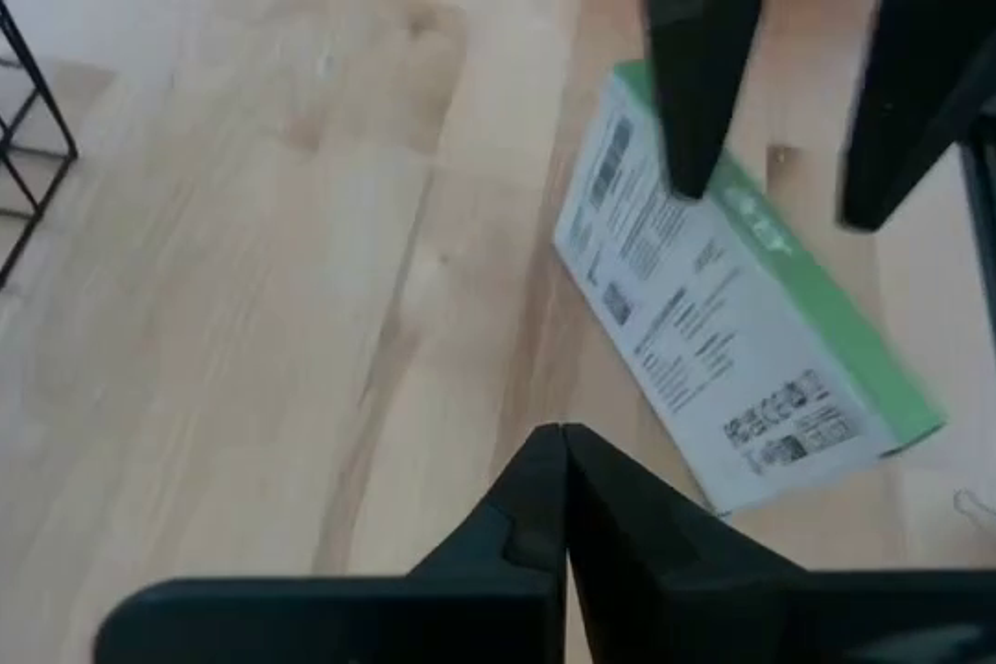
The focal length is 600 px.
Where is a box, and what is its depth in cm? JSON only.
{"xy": [738, 332], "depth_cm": 15.2}
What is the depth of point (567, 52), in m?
0.276
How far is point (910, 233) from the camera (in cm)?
24.9
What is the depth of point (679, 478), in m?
0.198
